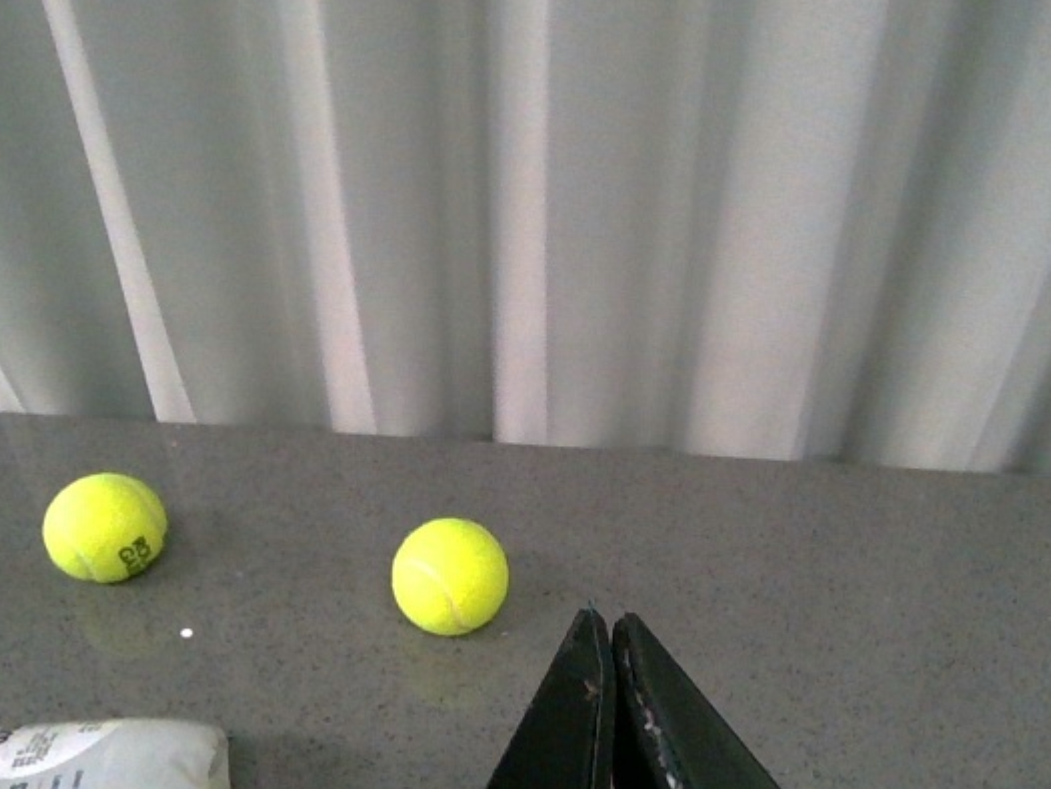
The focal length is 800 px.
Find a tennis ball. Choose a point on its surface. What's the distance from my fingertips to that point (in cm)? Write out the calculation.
Where the fingertips would meet: pixel (588, 635), depth ≈ 10.0 cm
Tennis ball: pixel (451, 565), depth ≈ 44.6 cm
Forward = object depth - fingertip depth = 44.6 - 10.0 = 34.6 cm
Right of the fingertips ≈ -4.9 cm
Down from the fingertips ≈ 3.9 cm
Distance = √(forward² + right² + down²) = √(34.6² + (-4.9)² + 3.9²) = 35.2 cm
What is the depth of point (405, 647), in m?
0.47
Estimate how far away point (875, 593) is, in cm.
51.6
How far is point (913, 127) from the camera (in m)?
0.54
